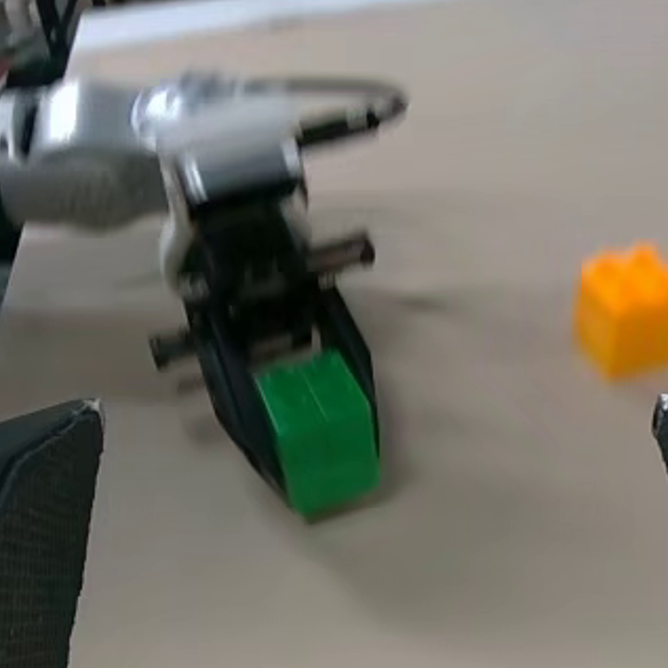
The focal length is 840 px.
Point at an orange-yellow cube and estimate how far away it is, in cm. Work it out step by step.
Position in the image: (633, 306)
Opposite edges: (632, 249), (632, 371)
Apparent span = 371 − 249 = 122 px
True span ≈ 4.8 cm
Distance = focal length × true span / apparent span = 840 × 4.8 / 122 = 33.0 cm
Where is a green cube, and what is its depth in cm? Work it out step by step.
Position in the image: (319, 407)
Opposite edges: (305, 361), (344, 505)
Apparent span = √((344 − 305)² + (505 − 361)²) = 149 px
True span ≈ 5.1 cm
Distance = focal length × true span / apparent span = 840 × 5.1 / 149 = 28.8 cm
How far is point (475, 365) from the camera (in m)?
0.345
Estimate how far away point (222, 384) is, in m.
0.299
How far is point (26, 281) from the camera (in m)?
0.445
